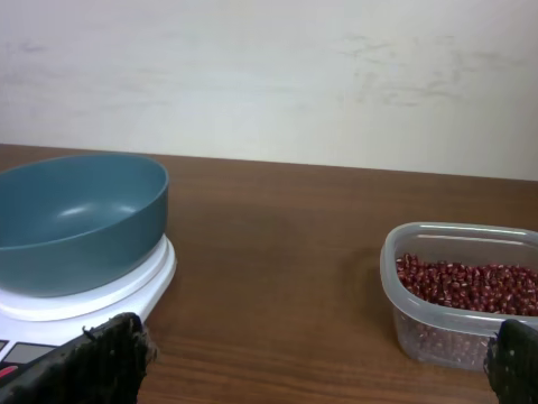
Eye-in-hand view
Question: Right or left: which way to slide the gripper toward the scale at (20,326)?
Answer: left

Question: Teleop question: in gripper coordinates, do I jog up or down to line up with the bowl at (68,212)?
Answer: down

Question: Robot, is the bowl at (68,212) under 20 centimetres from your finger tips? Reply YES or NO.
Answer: NO

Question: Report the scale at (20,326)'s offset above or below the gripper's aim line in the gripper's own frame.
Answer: down: 136 millimetres

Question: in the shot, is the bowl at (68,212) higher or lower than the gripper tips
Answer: higher

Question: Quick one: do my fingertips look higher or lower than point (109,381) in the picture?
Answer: higher

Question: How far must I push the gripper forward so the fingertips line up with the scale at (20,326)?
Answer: 143 millimetres

